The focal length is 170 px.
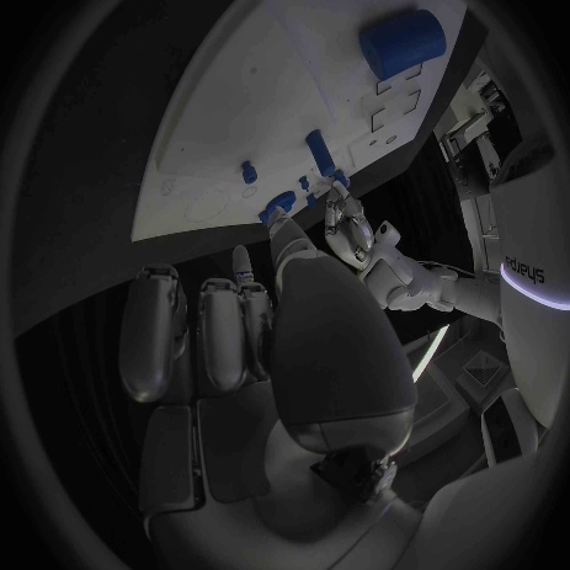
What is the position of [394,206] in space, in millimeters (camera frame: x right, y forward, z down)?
(909, 1135, -518)

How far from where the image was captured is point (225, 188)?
0.596 feet

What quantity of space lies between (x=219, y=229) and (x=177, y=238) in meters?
0.085

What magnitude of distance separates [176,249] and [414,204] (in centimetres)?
154.2

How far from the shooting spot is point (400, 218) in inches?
44.45

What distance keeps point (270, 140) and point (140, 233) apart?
0.170 m

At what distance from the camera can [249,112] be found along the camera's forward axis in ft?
0.285

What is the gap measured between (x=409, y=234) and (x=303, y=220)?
110.3cm

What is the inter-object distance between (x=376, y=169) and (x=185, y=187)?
1.522 ft

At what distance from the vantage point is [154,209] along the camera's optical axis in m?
0.134

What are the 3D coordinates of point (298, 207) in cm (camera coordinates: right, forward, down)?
(3.6, 40.8, -16.0)

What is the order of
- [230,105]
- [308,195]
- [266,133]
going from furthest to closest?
[308,195], [266,133], [230,105]

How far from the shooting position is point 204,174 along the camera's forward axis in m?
0.120

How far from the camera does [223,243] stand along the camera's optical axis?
375mm

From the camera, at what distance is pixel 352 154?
231mm

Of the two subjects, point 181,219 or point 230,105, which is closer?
point 230,105

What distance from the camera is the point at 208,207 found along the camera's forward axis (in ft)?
0.646

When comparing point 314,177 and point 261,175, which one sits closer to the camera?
point 261,175

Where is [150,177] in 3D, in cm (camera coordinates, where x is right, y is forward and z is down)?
(-11.2, 9.9, -7.2)

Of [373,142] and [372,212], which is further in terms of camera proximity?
[372,212]

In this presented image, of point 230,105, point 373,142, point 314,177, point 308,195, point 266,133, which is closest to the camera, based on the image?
point 230,105

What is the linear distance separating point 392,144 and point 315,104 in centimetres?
24.9

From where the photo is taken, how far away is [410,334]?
114.3cm
